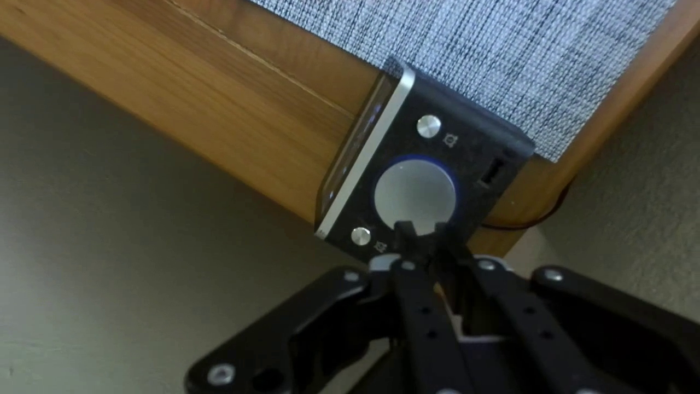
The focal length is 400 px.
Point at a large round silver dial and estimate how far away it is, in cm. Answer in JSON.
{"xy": [413, 192], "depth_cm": 18.5}
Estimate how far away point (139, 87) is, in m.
0.270
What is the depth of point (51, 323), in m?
0.362
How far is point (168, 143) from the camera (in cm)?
29.6
